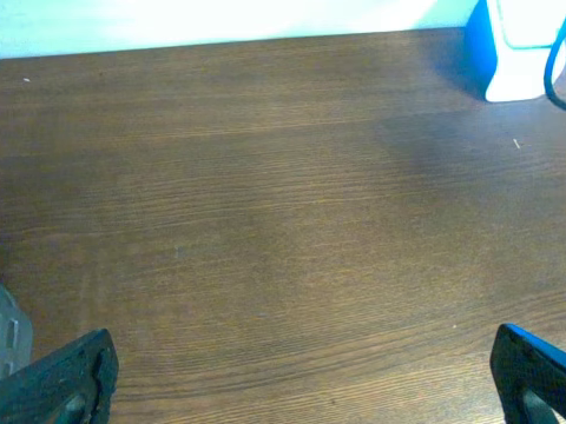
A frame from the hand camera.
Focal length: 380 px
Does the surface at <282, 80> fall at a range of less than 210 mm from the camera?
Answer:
no
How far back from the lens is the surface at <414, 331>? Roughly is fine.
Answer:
353 mm
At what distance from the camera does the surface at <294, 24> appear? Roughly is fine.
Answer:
502 mm
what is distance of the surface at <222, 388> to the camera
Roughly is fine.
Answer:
332 mm
